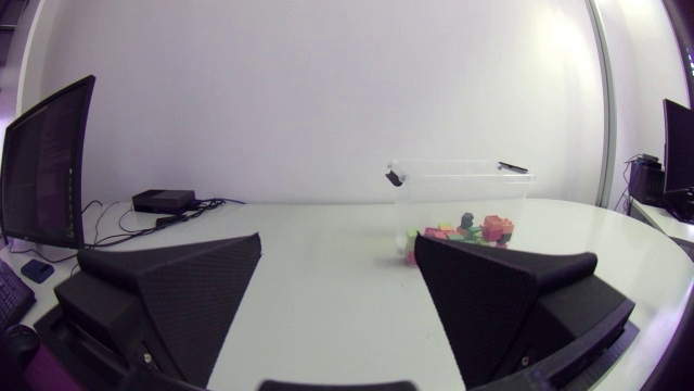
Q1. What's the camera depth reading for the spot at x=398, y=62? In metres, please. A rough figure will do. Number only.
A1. 0.72

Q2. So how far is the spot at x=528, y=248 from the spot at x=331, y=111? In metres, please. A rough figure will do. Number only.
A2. 0.68

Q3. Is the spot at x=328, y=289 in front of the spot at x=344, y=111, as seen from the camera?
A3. yep

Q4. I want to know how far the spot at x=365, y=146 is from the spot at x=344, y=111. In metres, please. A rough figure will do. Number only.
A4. 0.13

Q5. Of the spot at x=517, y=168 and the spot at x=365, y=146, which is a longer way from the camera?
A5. spot at x=365, y=146

